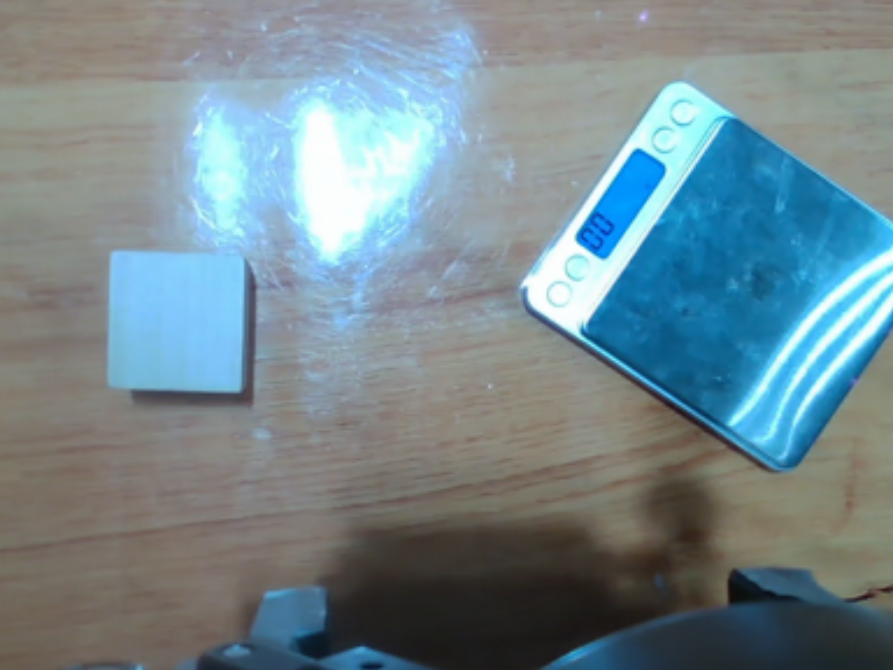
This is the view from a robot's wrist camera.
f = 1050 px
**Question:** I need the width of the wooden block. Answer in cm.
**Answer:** 5.0 centimetres

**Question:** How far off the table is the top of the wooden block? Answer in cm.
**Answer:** 4.7 centimetres

